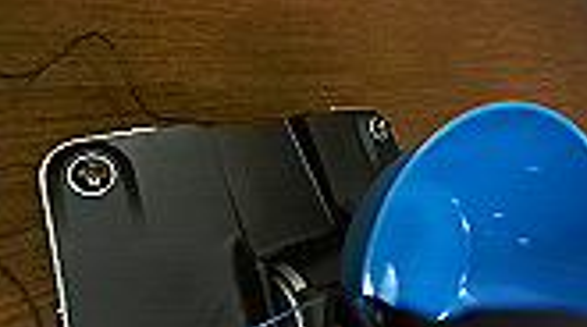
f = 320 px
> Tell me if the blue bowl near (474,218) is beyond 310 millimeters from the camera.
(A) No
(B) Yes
A
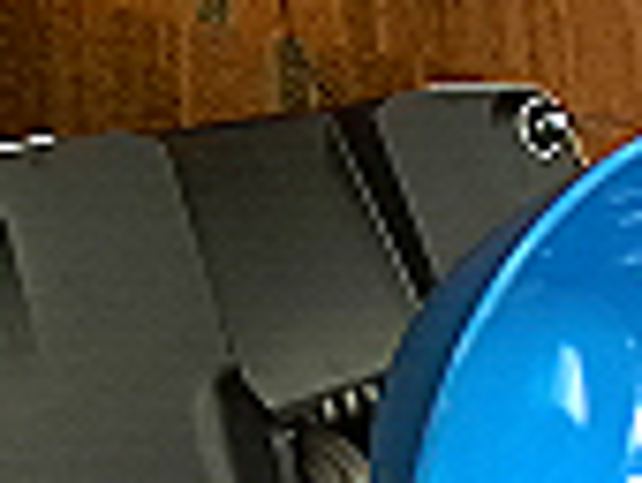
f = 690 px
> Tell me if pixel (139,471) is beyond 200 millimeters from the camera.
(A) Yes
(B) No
A
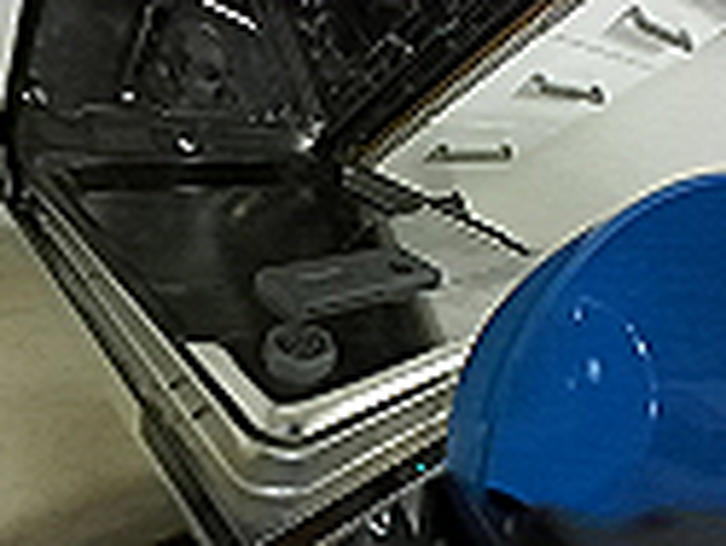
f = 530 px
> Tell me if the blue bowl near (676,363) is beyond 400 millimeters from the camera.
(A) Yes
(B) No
B
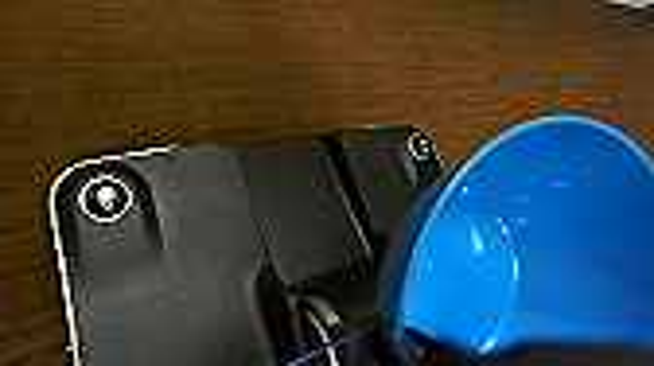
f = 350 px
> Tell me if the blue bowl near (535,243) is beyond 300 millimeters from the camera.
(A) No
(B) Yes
A
